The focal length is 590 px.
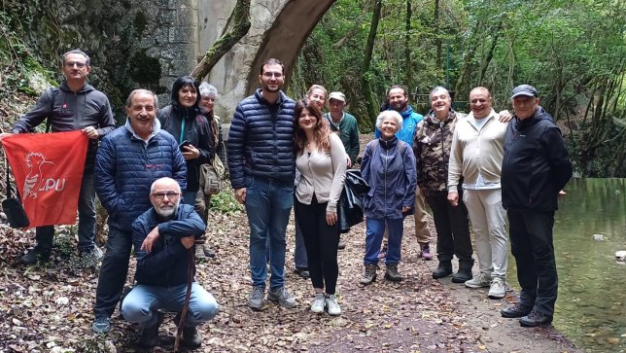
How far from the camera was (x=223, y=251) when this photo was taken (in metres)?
6.71

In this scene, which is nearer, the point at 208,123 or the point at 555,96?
the point at 208,123

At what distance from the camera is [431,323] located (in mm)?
4569

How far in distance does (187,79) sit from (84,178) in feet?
3.81

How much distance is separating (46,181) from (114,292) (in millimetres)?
1234

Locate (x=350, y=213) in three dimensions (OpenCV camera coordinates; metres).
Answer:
(0.29, 0.29, 4.58)

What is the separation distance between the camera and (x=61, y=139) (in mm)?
4473

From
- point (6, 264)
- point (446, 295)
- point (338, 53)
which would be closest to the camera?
point (6, 264)

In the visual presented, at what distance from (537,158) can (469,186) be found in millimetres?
927

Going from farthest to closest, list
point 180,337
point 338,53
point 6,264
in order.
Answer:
point 338,53 → point 6,264 → point 180,337

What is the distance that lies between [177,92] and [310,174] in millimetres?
1413

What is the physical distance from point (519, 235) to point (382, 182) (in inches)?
58.2

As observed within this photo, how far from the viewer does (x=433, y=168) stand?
5.67 meters

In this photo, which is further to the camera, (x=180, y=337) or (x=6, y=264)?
(x=6, y=264)

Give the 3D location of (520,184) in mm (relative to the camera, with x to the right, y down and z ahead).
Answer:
(1506, 56, 4306)

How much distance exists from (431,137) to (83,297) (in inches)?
134

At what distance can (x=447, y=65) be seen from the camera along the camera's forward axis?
2247 cm

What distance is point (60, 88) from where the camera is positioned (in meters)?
4.54

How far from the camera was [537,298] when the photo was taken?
14.5 feet

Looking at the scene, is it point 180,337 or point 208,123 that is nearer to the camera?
point 180,337

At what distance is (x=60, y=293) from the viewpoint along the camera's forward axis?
4297mm

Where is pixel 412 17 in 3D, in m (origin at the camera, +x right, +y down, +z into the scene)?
(3.62, -5.79, 21.52)

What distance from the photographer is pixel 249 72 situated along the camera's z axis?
1094 centimetres
